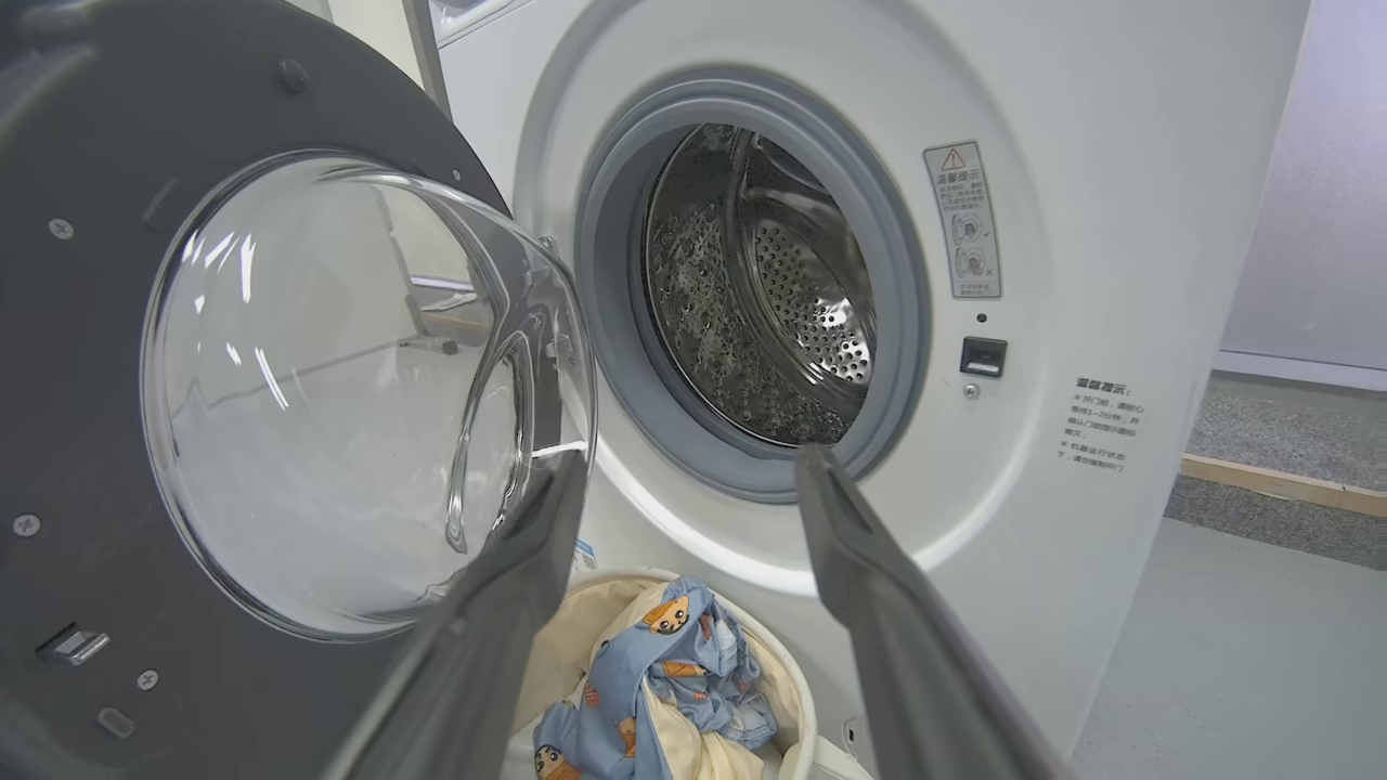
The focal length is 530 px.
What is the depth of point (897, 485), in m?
0.38
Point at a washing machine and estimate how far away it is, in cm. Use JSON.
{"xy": [889, 207], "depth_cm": 31.0}
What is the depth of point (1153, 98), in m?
0.21
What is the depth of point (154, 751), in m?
0.23
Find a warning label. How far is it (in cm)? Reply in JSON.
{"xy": [950, 160], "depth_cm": 28.3}
